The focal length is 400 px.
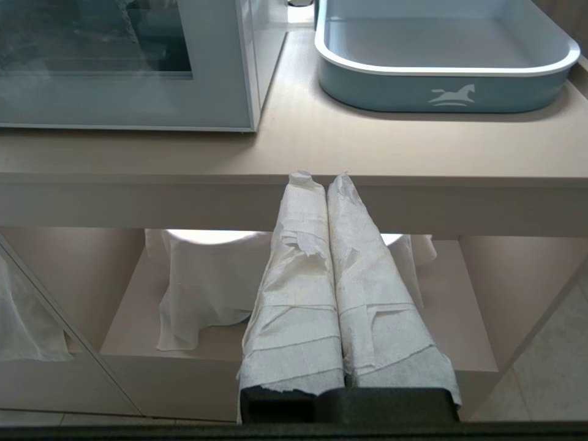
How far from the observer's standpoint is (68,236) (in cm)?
71.2

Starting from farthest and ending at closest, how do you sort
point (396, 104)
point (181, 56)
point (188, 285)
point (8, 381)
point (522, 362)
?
1. point (522, 362)
2. point (8, 381)
3. point (188, 285)
4. point (396, 104)
5. point (181, 56)

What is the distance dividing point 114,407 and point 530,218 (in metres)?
1.078

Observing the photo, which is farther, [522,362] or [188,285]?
[522,362]

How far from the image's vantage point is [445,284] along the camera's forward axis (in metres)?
0.924

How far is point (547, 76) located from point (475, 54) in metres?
0.182

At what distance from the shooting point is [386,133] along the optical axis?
0.490 meters

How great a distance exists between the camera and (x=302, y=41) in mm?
677

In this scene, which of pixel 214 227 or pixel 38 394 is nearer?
pixel 214 227

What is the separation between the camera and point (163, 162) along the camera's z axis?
461mm

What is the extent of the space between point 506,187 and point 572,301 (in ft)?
3.896

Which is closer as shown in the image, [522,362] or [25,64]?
[25,64]

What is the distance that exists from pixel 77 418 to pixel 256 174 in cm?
104.5

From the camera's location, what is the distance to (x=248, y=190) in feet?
1.507

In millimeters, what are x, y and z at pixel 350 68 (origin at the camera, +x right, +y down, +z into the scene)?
(71, -192, 500)

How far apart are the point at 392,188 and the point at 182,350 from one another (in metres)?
0.594

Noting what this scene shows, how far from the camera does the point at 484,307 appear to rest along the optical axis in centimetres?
84.8

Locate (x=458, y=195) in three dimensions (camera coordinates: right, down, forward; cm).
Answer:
(18.6, -2.9, 44.9)

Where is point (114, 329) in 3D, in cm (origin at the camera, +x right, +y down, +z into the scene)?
(-39.2, 23.9, 86.0)

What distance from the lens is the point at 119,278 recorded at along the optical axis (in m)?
0.901

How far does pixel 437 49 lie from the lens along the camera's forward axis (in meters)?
0.652

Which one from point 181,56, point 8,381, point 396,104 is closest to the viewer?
point 181,56

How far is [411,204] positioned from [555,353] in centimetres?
110.4
